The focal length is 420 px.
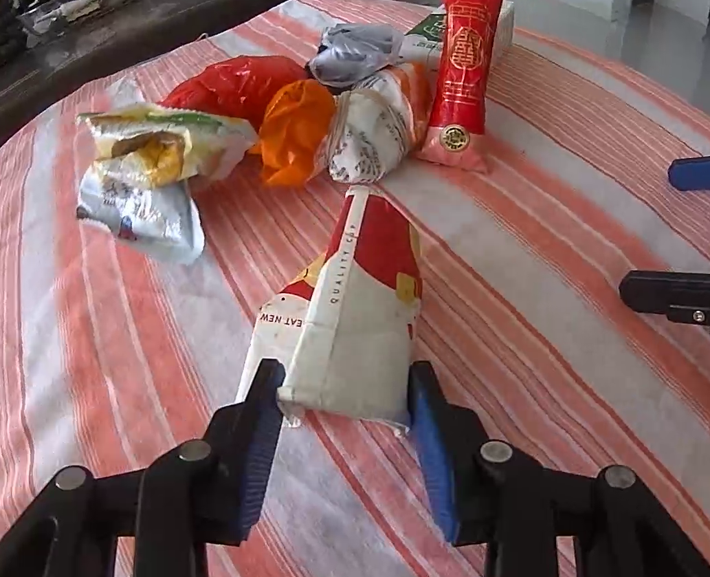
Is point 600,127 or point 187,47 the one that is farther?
point 187,47

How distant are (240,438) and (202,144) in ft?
0.400

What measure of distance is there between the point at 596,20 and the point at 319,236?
2.359 metres

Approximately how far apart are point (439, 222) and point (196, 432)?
0.425 feet

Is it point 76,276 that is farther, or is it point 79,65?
point 79,65

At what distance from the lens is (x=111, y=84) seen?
1.016 feet

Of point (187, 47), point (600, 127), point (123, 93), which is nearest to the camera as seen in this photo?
point (600, 127)

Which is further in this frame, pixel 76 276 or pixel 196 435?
pixel 76 276

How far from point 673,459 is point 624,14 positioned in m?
2.702

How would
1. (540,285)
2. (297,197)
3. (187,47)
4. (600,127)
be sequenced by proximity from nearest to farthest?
(540,285), (297,197), (600,127), (187,47)

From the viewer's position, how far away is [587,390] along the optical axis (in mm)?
129

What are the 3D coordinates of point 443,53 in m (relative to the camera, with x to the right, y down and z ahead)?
(0.045, -0.116, 0.182)

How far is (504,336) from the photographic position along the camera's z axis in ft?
0.475

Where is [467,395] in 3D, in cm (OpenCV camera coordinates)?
(3.7, 3.6, 13.3)

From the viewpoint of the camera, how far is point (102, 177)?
0.165m

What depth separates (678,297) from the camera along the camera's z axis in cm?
12.4

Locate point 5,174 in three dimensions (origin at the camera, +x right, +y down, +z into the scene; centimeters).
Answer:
(-28.2, -8.6, 24.4)

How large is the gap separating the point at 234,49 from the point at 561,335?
343 mm

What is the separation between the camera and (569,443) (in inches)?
4.68

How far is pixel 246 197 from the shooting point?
0.197 meters

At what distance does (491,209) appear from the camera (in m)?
0.183

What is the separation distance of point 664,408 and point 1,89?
25.48 inches

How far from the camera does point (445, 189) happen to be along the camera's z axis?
0.633 feet
